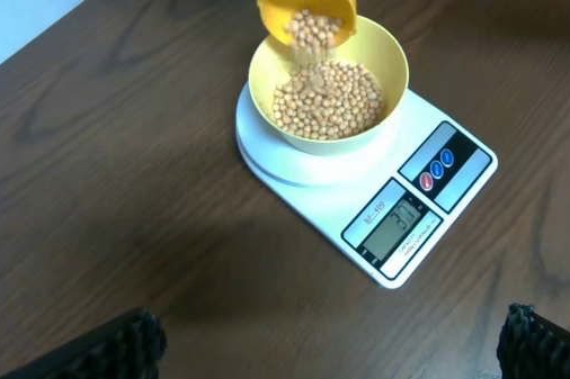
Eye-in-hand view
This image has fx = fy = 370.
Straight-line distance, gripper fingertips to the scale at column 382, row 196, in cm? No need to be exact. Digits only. 21
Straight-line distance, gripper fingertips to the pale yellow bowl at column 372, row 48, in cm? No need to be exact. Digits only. 26
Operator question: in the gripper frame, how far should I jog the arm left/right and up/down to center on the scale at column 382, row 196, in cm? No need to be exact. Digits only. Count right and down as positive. [4, 6]
